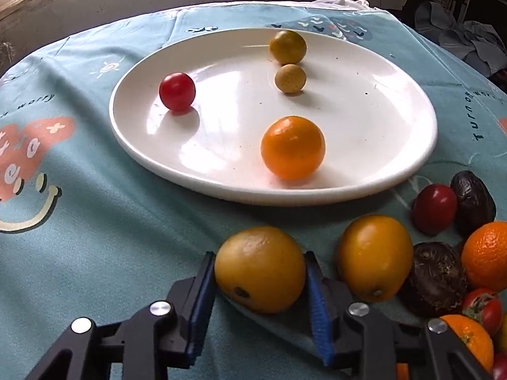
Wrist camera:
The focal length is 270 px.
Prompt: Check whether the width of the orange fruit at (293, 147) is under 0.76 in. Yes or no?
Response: no

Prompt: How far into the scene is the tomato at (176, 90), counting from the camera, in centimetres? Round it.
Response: 19 cm

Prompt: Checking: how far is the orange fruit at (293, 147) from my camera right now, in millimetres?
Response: 136 mm

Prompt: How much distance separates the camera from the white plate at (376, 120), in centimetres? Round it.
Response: 20 cm

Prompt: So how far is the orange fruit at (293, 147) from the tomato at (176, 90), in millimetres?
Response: 107 mm

